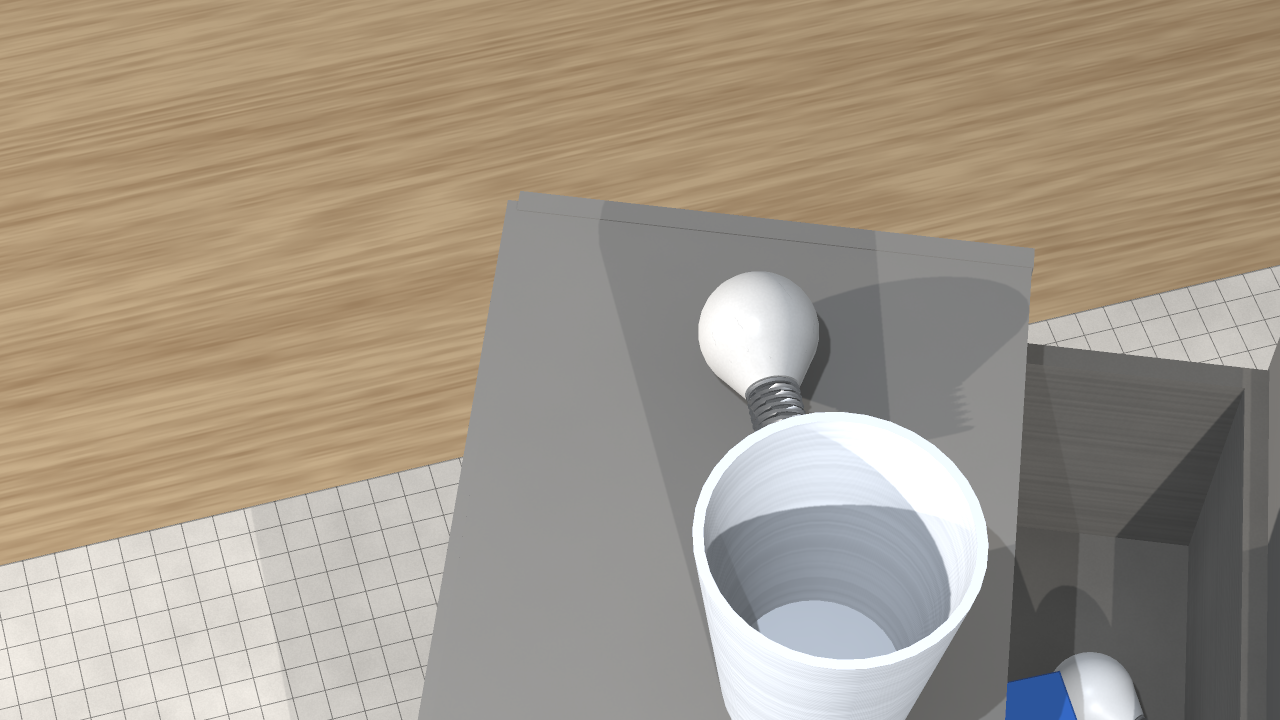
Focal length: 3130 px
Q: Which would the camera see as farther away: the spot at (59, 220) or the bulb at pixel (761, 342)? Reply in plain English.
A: It would be the spot at (59, 220).
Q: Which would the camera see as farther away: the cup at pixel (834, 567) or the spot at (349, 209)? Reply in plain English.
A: It would be the spot at (349, 209).
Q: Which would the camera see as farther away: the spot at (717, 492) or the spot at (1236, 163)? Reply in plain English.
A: It would be the spot at (1236, 163).
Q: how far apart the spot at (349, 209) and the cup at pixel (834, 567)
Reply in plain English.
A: That's roughly 1.697 m.
